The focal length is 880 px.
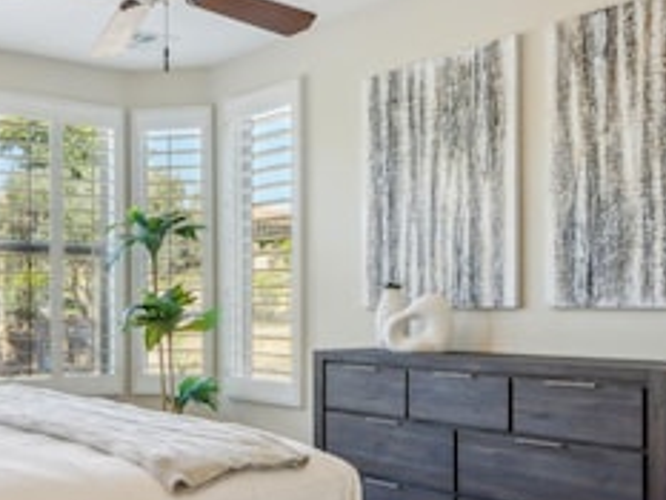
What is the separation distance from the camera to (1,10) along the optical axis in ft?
15.2

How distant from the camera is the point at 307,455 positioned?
228cm

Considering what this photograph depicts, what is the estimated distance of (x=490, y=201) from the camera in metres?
4.42

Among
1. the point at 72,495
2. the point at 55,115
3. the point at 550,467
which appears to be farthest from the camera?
the point at 55,115

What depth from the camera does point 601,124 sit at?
159 inches

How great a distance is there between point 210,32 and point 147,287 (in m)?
1.71

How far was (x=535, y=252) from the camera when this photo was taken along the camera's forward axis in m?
4.28

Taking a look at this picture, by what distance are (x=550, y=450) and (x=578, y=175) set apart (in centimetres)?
122

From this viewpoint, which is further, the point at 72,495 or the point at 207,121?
the point at 207,121

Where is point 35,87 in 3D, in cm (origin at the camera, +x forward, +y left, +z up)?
(545, 191, 105)

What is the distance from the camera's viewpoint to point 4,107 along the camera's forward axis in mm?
5274

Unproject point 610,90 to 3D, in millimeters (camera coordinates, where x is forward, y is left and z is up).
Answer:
(4028, -1112, 658)

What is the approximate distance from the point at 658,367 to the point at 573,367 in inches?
11.4

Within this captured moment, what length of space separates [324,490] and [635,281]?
7.02 ft

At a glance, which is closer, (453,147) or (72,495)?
(72,495)

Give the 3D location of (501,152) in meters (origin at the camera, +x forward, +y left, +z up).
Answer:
(4.39, -0.75, 0.44)

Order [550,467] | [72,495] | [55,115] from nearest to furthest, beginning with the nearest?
1. [72,495]
2. [550,467]
3. [55,115]

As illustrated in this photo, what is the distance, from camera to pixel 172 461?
1.97 meters

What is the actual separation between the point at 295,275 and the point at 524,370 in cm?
199

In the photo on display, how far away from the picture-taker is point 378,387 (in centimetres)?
424

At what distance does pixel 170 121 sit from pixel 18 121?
1.04m

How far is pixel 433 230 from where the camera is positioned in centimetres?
466
